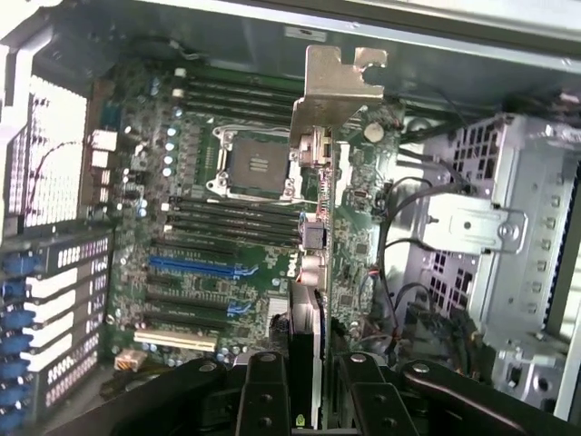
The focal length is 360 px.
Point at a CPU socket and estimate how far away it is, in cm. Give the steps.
Position in the image: (257, 168)
Edges: (218, 160), (300, 169)
Span in the image = √((300 − 218)² + (169 − 160)²) = 82 px
Real span ≈ 8.5 cm
Distance from the camera = focal length × real span ÷ span in the image = 360 × 8.5 ÷ 82 = 37.3 cm
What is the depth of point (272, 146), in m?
0.369
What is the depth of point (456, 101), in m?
0.355
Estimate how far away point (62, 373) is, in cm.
31.4
